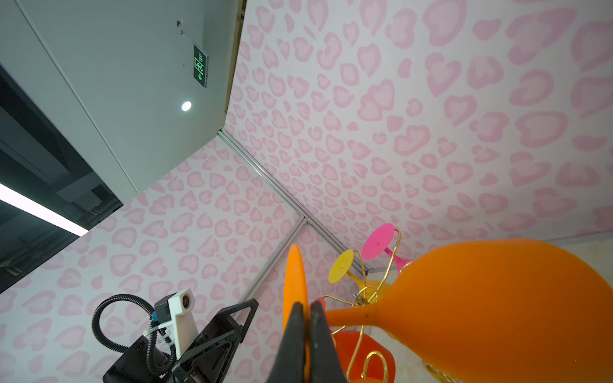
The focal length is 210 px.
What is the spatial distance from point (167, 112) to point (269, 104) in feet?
6.595

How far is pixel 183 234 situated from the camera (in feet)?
2.715

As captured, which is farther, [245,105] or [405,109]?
[245,105]

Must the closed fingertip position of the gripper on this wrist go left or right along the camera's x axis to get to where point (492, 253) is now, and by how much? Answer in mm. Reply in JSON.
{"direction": "right", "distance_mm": 108}

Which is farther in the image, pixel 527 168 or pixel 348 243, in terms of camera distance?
pixel 348 243

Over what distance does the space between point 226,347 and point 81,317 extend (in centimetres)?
64.4

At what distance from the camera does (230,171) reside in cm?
99.0

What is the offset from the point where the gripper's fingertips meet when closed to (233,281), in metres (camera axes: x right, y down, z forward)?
(-0.276, 0.278, 0.747)

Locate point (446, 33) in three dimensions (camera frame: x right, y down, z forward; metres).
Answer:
(0.269, -0.282, 0.406)

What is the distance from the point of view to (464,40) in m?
0.397

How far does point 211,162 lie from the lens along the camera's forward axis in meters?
0.968

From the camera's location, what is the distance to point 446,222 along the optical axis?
2.124 ft

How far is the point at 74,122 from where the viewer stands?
160.6 cm

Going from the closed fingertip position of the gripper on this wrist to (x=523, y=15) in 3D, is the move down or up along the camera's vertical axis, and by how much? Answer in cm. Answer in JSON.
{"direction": "up", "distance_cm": 31.5}

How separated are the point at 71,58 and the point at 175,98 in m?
0.872

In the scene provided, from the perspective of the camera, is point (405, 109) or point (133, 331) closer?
point (405, 109)

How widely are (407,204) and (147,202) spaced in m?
0.938

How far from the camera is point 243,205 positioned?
96.1 centimetres

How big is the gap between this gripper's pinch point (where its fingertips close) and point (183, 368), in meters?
0.300

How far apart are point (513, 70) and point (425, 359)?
0.498 metres

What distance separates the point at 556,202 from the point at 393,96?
1.345 ft

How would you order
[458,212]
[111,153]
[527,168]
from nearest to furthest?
[527,168], [458,212], [111,153]

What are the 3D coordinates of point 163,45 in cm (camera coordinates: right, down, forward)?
(-114.0, -111.6, 173.6)

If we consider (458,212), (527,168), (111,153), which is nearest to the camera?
(527,168)

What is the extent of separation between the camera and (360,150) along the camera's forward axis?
676 mm

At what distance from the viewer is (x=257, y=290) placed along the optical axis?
864mm

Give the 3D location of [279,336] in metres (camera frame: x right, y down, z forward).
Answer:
(-0.098, 0.527, 0.839)
